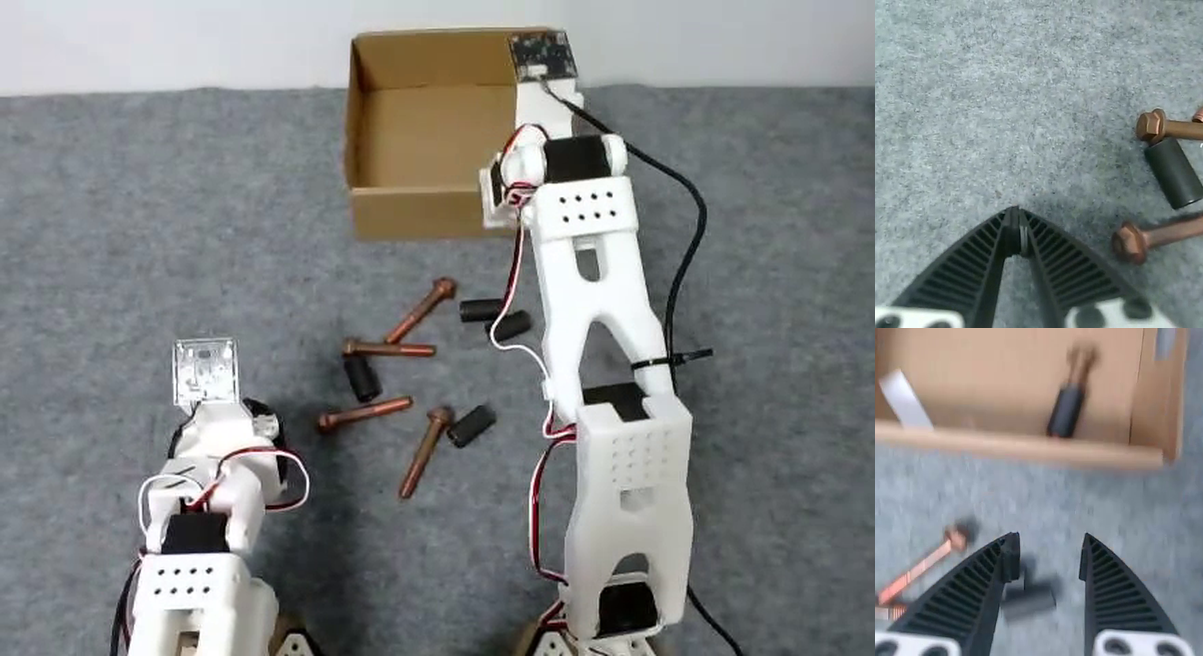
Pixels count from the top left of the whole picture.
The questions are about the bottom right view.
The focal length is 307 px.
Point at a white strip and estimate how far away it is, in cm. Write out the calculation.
Position in the image: (903, 395)
Opposite edges: (893, 411), (917, 397)
Size in pixels = sqrt((917 - 893)**2 + (411 - 397)**2) = 28 px
Real size ~ 1.9 cm
Distance = focal length * real size / size in pixels = 307 * 1.9 / 28 = 20.8 cm
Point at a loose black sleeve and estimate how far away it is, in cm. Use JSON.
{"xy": [1026, 601], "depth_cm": 19.6}
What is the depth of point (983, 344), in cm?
21.6
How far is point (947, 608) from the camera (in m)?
0.09
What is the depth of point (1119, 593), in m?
0.09
